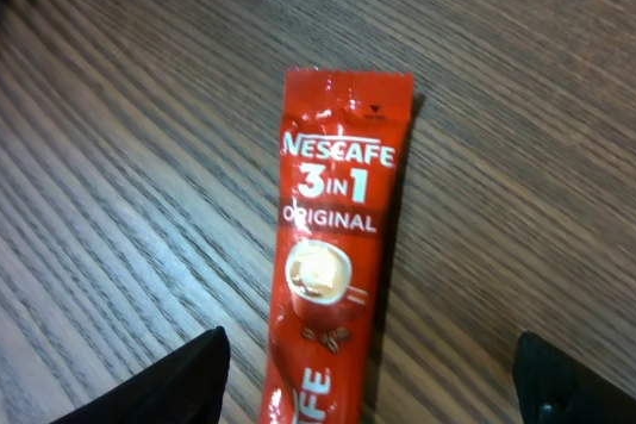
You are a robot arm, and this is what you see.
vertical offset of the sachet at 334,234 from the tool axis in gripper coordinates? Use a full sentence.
The up/down offset of the sachet at 334,234 from the tool axis, in the tool frame, is 2.3 cm up.
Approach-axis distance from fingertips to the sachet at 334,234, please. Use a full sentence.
To be level with the sachet at 334,234, the gripper must still advance 1.8 cm.
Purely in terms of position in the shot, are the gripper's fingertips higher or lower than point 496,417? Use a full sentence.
In the shot, the gripper's fingertips appear higher than point 496,417.
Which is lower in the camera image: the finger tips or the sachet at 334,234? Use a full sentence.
In the camera image, the finger tips appear lower than the sachet at 334,234.
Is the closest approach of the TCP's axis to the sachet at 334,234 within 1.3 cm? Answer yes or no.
No
